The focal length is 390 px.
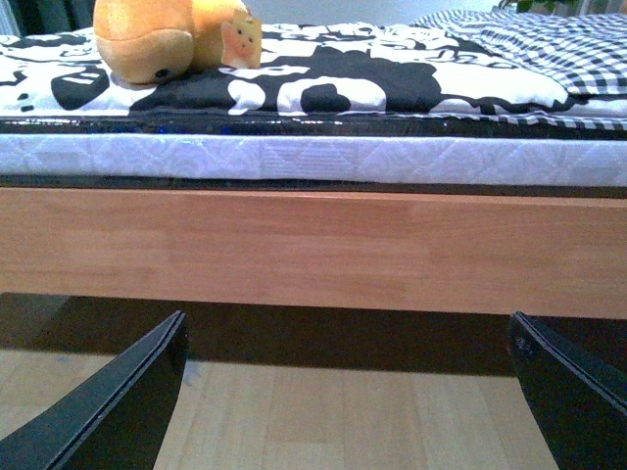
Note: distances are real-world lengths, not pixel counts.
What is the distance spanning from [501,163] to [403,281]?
176 millimetres

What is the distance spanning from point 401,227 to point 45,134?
41.4 cm

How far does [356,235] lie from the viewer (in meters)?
0.457

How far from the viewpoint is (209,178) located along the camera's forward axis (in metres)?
0.450

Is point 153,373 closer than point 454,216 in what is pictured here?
Yes

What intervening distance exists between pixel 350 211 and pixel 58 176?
347mm

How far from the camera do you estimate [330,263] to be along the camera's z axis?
47.7 centimetres

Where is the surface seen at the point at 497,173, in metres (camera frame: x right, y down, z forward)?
(0.206, -0.074, 0.436)

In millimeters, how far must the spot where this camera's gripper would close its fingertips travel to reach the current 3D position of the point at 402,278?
396

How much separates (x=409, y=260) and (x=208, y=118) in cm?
28.2

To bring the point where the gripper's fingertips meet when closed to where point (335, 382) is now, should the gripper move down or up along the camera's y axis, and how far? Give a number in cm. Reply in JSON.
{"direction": "down", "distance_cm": 24.2}

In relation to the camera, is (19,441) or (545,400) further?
(545,400)

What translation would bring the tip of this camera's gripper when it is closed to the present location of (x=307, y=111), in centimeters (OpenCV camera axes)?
(-1.5, -16.6, 33.5)

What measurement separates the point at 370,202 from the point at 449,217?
3.58 inches

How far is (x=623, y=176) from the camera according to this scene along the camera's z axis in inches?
16.90

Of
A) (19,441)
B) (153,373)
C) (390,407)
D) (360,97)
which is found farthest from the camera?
(390,407)

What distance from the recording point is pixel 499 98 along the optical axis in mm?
424

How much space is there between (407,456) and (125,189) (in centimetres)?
55.4

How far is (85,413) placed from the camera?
65 mm

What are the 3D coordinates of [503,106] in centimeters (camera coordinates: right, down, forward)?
(20.7, -14.6, 42.3)

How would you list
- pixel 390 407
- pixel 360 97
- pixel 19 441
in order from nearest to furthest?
pixel 19 441 → pixel 360 97 → pixel 390 407

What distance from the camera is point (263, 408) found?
672 mm

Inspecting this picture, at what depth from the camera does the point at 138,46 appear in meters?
0.429

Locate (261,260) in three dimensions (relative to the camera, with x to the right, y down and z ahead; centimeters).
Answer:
(-6.4, 2.6, 47.9)

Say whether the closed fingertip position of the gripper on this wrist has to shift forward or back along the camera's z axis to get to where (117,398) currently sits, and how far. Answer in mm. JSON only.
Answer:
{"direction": "back", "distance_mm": 31}

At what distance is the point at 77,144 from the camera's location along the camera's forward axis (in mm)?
433
